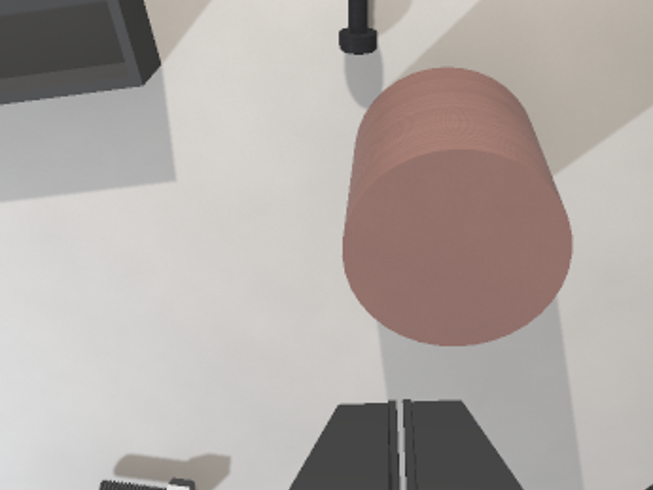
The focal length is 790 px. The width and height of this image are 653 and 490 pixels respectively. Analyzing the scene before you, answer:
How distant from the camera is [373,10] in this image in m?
0.235

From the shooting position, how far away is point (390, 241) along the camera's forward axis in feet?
0.661

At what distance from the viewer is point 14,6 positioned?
24.1 cm

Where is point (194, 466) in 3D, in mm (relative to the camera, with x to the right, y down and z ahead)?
(-54, 91, 337)

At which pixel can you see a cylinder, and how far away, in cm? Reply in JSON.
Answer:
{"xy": [453, 212], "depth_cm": 19.6}

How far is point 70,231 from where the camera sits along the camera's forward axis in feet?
0.929

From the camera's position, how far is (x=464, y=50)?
23.8 centimetres

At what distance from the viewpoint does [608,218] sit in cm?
26.3

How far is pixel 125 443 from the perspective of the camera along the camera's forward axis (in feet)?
1.093

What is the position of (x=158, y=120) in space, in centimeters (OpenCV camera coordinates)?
(-5.4, -4.0, 25.9)

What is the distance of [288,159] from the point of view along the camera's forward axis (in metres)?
0.262
